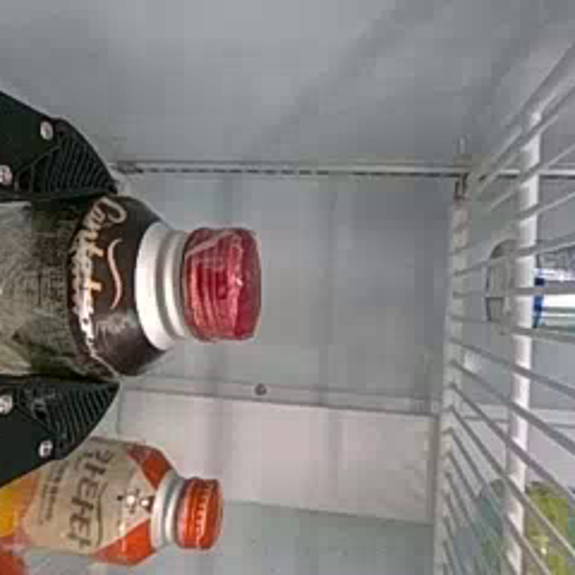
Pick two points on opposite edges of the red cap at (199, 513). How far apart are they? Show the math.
Real size ≈ 2.4 cm
Endpoints: (178, 513), (221, 513)
Size in pixels = 221 - 178 = 43 px
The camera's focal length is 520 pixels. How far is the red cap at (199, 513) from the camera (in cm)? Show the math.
Depth = focal length * real size / size in pixels = 520 * 2.4 / 43 = 29.0 cm
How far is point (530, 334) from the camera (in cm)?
21.4
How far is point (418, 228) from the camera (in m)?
0.425
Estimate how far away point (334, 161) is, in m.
0.394
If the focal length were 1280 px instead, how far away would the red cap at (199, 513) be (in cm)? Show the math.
Depth = focal length * real size / size in pixels = 1280 * 2.4 / 43 = 71.4 cm
